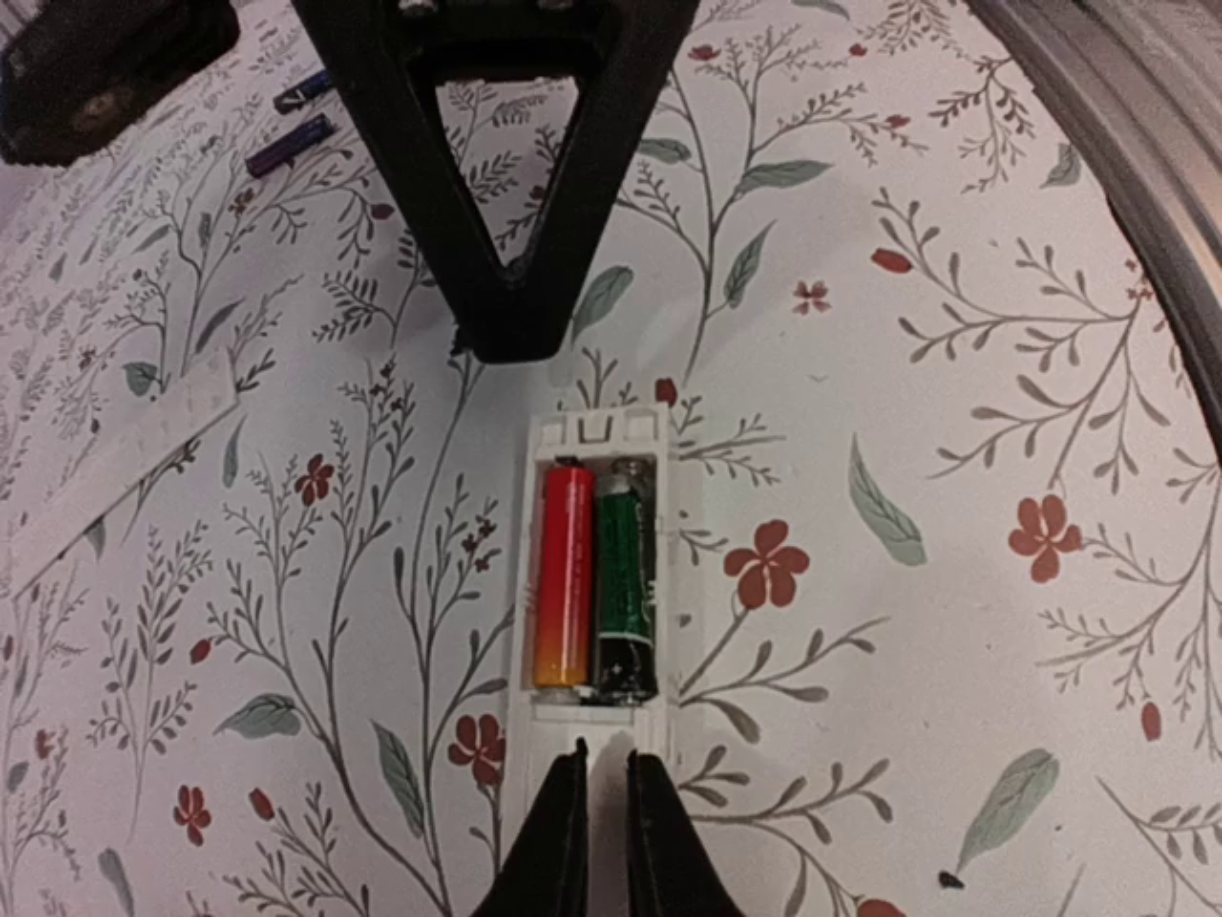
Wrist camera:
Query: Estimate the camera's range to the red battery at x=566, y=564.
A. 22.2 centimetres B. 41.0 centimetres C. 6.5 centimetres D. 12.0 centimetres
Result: D. 12.0 centimetres
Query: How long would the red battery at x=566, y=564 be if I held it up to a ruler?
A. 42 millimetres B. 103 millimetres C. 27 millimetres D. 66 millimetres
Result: A. 42 millimetres
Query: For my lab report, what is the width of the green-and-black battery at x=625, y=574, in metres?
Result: 0.010 metres
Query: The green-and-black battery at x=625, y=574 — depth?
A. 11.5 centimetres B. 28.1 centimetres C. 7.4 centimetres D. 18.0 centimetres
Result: A. 11.5 centimetres
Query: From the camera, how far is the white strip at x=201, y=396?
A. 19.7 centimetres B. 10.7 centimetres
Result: A. 19.7 centimetres
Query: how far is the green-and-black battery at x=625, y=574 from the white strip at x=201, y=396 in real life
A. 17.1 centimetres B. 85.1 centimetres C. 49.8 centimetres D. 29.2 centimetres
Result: A. 17.1 centimetres
